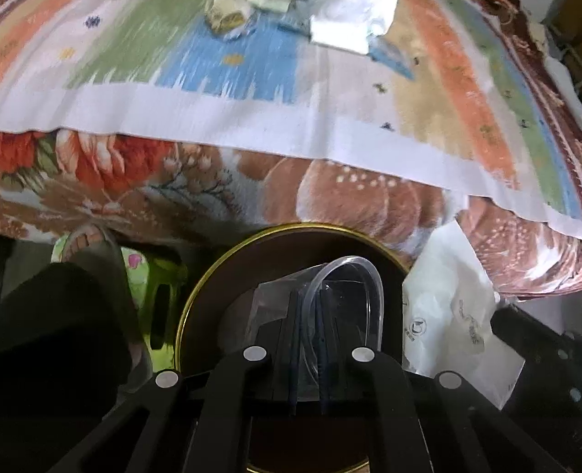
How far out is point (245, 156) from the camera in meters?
0.199

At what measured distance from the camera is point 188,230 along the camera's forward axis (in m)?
0.260

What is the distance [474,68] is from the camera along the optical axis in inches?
14.12

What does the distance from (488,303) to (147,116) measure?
259 mm

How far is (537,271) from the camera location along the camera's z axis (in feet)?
1.049

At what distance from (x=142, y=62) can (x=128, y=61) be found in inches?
0.64

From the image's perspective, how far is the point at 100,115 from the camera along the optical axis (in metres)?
0.168

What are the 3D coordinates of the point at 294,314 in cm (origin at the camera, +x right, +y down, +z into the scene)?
(0.1, 2.8, 9.9)

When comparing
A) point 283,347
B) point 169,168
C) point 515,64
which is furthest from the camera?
point 515,64

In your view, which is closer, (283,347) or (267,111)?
(283,347)

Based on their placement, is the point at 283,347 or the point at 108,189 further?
the point at 108,189

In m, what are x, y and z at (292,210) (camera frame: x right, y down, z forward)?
(0.001, -0.021, 0.229)

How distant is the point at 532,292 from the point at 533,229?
20.3 cm

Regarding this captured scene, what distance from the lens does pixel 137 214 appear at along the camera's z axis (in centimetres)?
24.1

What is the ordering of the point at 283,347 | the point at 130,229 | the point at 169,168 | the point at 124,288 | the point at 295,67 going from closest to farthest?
the point at 283,347
the point at 169,168
the point at 295,67
the point at 130,229
the point at 124,288

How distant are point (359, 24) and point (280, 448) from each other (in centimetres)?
44.7

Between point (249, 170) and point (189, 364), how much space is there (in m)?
0.160

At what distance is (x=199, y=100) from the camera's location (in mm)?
192

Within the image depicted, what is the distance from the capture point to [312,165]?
20.9 centimetres

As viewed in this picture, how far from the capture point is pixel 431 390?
63 mm

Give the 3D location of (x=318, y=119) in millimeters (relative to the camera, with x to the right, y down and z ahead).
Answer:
(21, -94, 211)

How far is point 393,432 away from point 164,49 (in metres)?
0.297

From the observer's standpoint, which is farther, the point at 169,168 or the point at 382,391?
the point at 169,168
